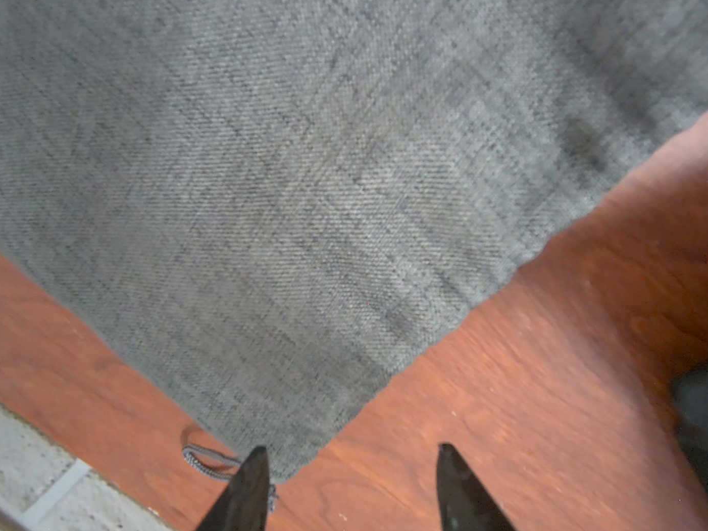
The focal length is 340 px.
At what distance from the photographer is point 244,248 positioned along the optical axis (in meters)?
0.114

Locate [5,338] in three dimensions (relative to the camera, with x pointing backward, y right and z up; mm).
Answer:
(-179, -180, -35)

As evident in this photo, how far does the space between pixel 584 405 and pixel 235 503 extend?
4.49 inches

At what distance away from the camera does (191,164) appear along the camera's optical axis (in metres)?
0.108

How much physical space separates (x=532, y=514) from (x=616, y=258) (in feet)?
0.350

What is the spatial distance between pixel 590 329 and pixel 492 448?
57mm

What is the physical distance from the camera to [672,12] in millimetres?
67

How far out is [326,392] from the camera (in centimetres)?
12.6

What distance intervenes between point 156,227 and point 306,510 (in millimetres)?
145

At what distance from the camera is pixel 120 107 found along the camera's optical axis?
10.8 cm

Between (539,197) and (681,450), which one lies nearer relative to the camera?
(539,197)

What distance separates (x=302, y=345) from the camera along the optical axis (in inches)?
4.78

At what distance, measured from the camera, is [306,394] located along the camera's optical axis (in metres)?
0.128

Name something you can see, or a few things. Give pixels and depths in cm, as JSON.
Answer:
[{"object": "grey pouch", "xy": [298, 184], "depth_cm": 10.1}]

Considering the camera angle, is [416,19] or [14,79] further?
[14,79]

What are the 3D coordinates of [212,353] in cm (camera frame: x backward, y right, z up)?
(-12.9, -5.3, -3.1)

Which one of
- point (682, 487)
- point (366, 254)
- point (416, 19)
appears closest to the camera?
point (416, 19)

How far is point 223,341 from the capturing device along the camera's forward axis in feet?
0.416
